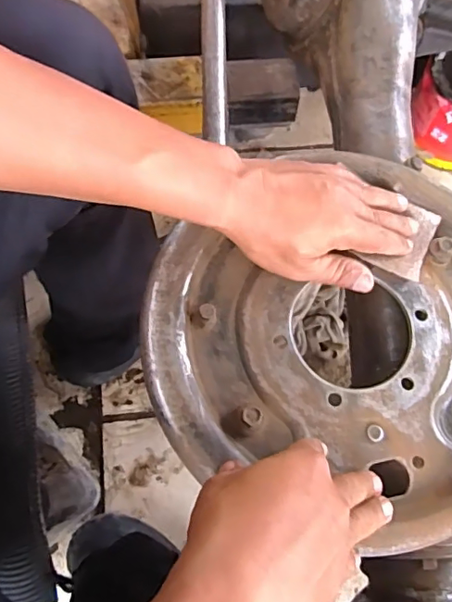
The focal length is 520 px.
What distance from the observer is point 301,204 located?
34.9cm

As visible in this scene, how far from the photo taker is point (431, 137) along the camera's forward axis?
2.547 feet

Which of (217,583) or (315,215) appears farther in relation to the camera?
(315,215)

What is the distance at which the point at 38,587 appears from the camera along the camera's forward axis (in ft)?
1.57

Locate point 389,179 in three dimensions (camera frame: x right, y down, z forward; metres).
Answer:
(0.138, -0.101, 0.422)

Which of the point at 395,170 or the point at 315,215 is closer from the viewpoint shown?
the point at 315,215

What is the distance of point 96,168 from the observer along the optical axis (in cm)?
31.4

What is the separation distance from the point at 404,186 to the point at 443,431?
0.20 meters

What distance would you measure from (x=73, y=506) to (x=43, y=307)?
293 mm

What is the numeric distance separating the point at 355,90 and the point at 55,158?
305 mm

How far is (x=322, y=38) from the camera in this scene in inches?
21.35

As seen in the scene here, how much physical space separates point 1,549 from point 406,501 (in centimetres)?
35.3

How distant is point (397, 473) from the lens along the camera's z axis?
34.8 centimetres

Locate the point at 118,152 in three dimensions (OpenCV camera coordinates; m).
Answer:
(-0.060, -0.085, 0.307)

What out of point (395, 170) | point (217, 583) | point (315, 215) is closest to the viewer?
point (217, 583)

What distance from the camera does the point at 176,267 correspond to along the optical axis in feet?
1.25

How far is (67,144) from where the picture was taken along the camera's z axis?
30.1cm

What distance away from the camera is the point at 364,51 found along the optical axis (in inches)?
18.81

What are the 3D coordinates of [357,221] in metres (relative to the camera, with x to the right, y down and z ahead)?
(0.097, -0.057, 0.365)

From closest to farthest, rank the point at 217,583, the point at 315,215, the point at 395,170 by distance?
the point at 217,583 < the point at 315,215 < the point at 395,170

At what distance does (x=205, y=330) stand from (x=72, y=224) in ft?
0.55

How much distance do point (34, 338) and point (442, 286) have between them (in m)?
0.56

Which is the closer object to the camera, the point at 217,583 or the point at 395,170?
the point at 217,583
